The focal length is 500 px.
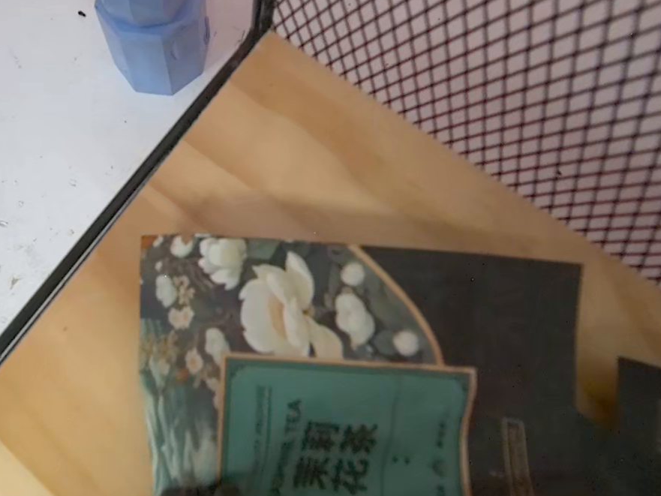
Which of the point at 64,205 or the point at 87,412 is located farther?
the point at 64,205

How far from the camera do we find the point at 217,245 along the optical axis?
0.12 m

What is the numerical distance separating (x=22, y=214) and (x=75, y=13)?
0.473 feet

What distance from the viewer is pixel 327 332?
119 millimetres

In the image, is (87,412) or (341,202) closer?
(87,412)

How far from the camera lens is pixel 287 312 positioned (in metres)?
0.12

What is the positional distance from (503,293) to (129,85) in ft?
0.92

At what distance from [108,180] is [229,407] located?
235 millimetres

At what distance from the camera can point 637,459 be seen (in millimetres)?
124

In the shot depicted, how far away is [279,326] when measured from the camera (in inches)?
4.63

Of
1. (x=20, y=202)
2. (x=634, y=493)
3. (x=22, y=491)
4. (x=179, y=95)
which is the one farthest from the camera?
(x=179, y=95)

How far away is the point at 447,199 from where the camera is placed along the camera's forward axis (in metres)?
0.13

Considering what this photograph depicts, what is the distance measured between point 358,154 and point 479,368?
0.06 meters

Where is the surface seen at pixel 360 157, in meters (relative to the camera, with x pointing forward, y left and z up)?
(0.133, -0.006, 0.022)

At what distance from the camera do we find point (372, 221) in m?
0.13

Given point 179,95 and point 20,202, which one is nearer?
point 20,202

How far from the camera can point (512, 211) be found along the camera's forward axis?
0.14 m

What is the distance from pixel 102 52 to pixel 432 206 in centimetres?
28.8

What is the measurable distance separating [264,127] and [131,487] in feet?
0.28

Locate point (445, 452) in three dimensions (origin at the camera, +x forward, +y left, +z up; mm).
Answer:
(115, -22, -40)

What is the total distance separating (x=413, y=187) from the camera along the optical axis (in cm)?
13.3

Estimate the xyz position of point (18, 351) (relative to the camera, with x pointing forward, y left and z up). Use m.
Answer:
(0.104, 0.071, -0.022)

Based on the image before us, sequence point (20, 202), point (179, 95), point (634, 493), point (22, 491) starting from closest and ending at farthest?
point (22, 491) → point (634, 493) → point (20, 202) → point (179, 95)
